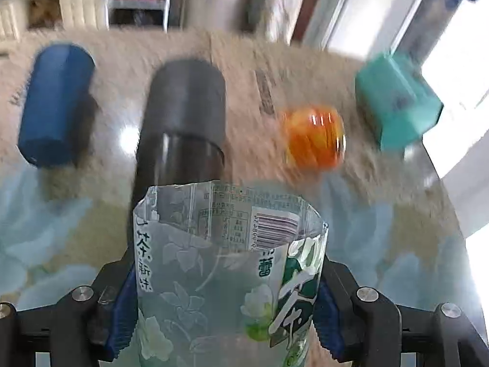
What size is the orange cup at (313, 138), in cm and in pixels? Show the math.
Physical span ≈ 6.5 cm
Edges: (308, 107), (319, 172)
Apparent span = √((319 − 308)² + (172 − 107)²) = 66 px
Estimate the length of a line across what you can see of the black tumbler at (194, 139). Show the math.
Physical span ≈ 7.0 cm
Edges: (140, 133), (225, 143)
Apparent span = √((225 − 140)² + (143 − 133)²) = 86 px
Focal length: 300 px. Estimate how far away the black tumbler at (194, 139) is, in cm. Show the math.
Distance = focal length × physical span ÷ apparent span = 300 × 7.0 ÷ 86 = 24.4 cm
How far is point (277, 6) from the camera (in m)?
1.209
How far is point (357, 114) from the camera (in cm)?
39.0
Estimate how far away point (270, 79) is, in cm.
39.5
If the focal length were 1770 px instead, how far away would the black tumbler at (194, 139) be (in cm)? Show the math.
Distance = focal length × physical span ÷ apparent span = 1770 × 7.0 ÷ 86 = 144.1 cm
